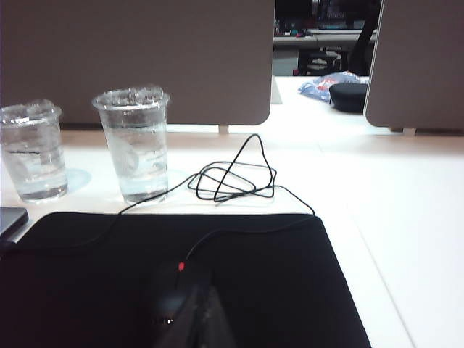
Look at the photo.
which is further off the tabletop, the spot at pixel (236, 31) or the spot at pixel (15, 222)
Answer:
The spot at pixel (236, 31)
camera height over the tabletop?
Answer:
Approx. 0.242 m
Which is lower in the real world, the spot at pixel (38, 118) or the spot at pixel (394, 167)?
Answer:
The spot at pixel (394, 167)
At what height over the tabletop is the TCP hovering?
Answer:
Approx. 0.167 m
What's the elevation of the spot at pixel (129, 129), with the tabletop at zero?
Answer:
Approx. 0.114 m
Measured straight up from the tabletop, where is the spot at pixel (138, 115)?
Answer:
Approx. 0.131 m
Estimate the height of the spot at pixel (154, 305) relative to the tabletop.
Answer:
Approx. 0.024 m
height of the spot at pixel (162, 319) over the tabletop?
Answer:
Approx. 0.021 m
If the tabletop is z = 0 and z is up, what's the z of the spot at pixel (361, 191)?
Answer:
Approx. 0.000 m
